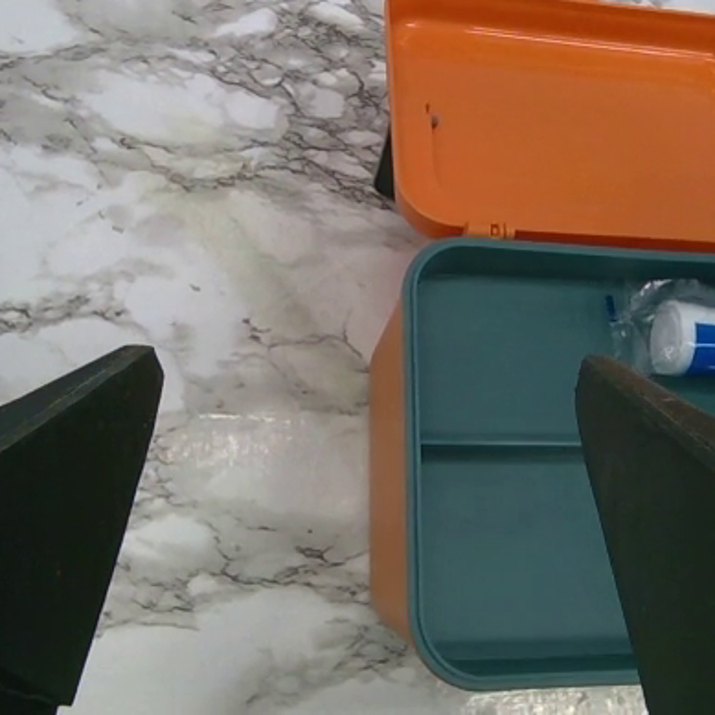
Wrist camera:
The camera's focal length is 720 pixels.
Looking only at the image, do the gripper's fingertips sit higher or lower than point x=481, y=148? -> lower
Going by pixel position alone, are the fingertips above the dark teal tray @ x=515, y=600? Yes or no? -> yes
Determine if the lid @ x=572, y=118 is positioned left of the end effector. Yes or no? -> no
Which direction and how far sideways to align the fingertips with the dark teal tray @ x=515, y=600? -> right 0.052 metres
